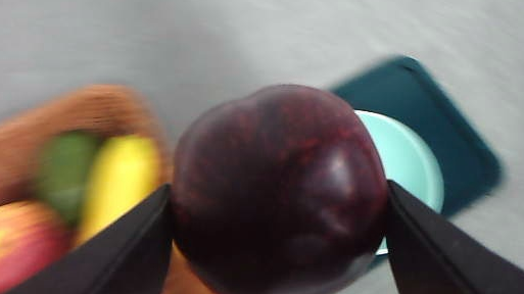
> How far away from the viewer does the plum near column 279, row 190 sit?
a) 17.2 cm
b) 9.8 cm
b
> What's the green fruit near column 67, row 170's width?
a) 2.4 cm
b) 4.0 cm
b
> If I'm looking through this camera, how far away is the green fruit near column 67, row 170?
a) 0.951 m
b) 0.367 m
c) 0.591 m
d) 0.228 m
b
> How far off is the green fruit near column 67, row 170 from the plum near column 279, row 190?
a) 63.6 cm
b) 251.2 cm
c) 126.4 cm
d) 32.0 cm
d
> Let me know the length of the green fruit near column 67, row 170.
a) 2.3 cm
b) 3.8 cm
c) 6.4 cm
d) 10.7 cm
c
